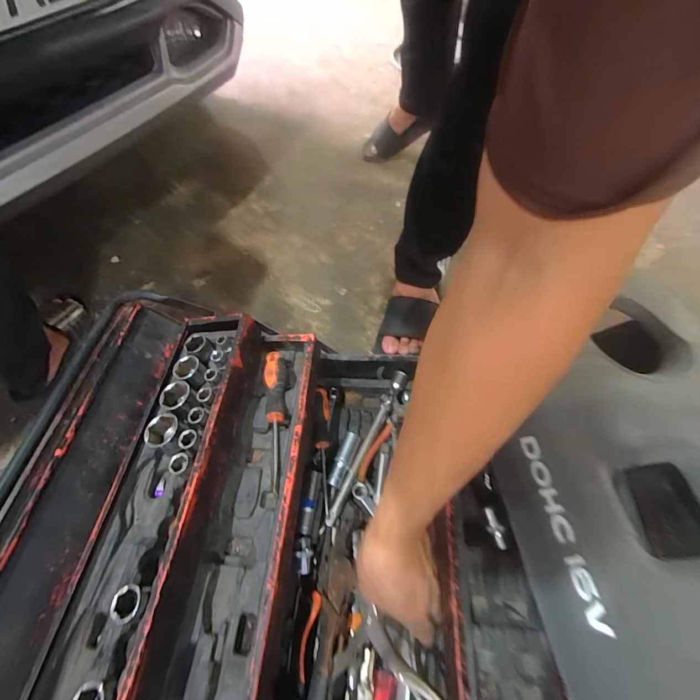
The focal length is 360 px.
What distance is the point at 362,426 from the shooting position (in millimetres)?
580

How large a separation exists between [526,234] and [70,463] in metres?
0.486

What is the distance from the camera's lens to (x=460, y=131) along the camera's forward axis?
55.5 cm

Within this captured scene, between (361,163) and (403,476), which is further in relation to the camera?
(361,163)

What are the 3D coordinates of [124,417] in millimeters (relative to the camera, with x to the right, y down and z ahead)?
(-285, 85, 458)

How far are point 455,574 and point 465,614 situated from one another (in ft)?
0.112

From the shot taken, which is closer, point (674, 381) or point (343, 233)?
point (674, 381)

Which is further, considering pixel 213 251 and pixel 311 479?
pixel 213 251

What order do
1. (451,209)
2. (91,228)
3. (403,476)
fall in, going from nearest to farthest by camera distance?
(403,476)
(451,209)
(91,228)

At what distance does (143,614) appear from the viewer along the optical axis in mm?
325

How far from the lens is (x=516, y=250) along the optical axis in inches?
7.32

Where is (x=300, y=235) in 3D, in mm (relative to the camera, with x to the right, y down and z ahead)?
(-125, -289, 912)

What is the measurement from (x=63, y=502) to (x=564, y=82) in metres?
0.518

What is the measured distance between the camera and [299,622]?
16.76 inches

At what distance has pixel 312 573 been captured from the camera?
46.3 centimetres

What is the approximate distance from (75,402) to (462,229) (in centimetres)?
59.8

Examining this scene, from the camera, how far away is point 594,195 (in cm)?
13.6

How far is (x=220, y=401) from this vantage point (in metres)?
0.428

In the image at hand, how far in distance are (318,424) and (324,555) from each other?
0.564 feet

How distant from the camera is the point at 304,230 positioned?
0.923 metres

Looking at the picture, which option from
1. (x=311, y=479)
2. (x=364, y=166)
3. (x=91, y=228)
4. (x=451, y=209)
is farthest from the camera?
(x=364, y=166)

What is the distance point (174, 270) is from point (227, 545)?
648 millimetres

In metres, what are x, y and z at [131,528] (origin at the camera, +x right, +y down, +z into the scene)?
(-0.234, 0.192, 0.389)
